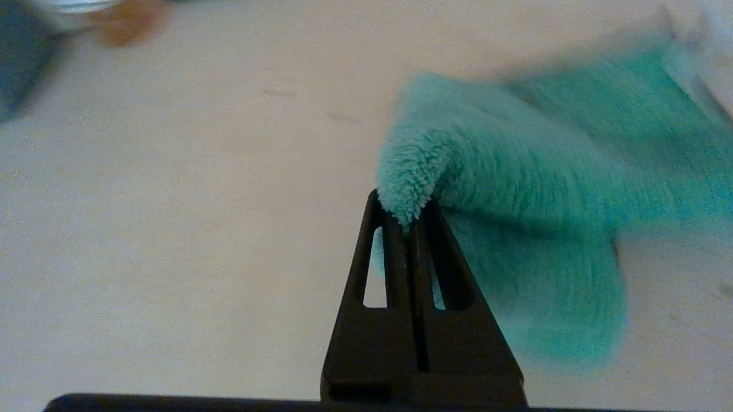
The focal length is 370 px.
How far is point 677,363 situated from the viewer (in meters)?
0.170

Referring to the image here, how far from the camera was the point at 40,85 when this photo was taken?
0.339m

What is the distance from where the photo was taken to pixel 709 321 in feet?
0.578

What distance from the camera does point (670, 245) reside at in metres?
0.190

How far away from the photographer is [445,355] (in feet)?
0.234

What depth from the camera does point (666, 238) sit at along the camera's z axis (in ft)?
0.627

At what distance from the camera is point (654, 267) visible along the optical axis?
18.8 cm

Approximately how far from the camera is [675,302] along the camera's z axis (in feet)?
0.593

